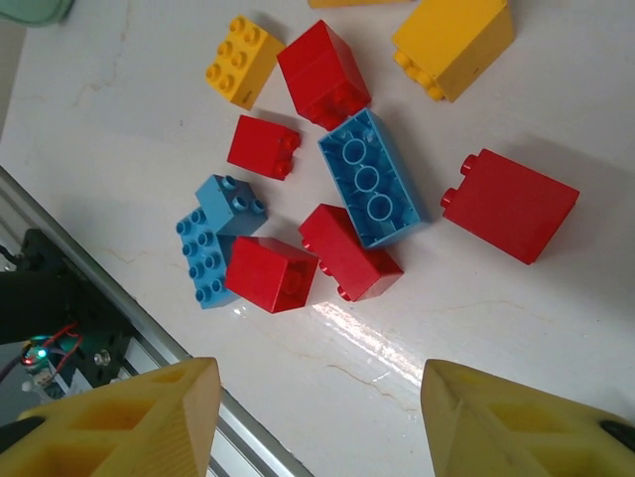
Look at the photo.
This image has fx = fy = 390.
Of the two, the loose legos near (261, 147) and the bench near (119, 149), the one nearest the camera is the loose legos.
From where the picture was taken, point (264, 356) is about 25 cm away.
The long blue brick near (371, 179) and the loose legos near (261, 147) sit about 8 cm from each other.
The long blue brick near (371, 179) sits 20 cm from the camera.
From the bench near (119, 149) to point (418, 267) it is 28 cm.
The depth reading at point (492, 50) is 17 cm.
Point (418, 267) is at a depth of 20 cm.
